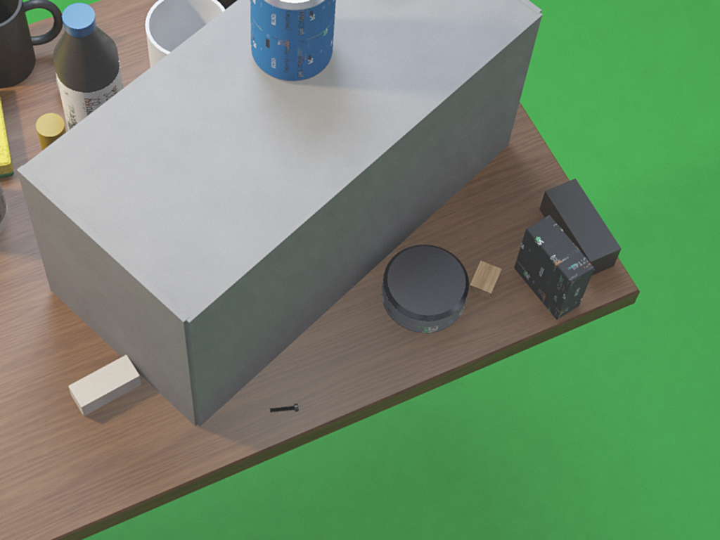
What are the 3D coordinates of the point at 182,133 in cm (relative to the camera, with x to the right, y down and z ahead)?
(-15.5, -12.0, 128.7)

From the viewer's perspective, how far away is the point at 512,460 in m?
2.331

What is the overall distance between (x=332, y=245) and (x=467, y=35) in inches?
9.04

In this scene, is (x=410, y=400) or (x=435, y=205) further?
(x=410, y=400)

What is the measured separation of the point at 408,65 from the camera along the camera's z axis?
1.335 metres

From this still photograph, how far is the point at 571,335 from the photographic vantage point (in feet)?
8.013

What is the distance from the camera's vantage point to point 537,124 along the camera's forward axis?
8.666ft

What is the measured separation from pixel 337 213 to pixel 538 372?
1.172 m

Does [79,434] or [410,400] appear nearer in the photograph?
[79,434]

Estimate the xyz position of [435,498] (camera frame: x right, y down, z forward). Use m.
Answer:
(0.118, 0.357, 2.293)

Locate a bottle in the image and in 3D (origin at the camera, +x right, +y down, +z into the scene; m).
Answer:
(85,65), at (-0.261, -0.195, 1.400)

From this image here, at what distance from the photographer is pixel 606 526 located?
7.503 feet

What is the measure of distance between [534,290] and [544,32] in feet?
4.440

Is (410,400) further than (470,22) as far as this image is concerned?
Yes

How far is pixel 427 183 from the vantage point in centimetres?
143.9

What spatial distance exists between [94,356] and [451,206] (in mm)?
395

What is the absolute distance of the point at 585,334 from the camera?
244.5cm

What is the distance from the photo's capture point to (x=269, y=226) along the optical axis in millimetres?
1247
